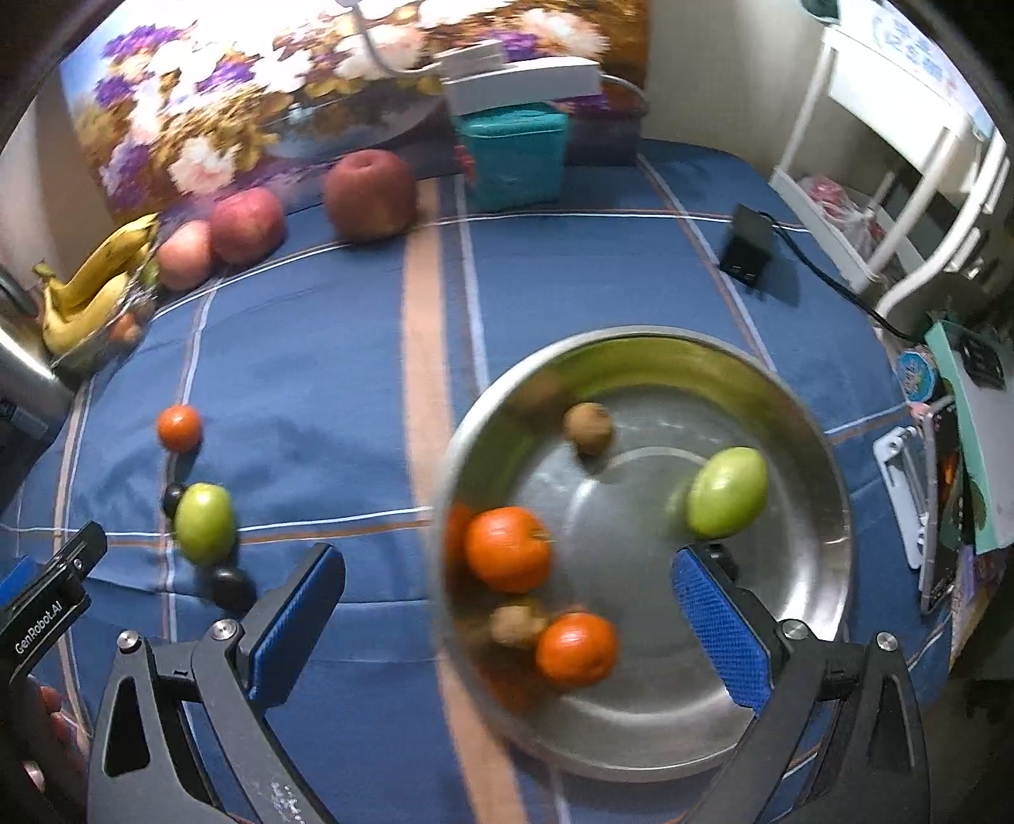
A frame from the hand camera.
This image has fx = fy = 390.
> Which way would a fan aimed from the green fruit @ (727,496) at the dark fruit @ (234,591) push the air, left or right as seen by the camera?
left
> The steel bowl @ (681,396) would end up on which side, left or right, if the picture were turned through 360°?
right
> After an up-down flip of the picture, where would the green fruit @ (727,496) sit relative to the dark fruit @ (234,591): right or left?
right
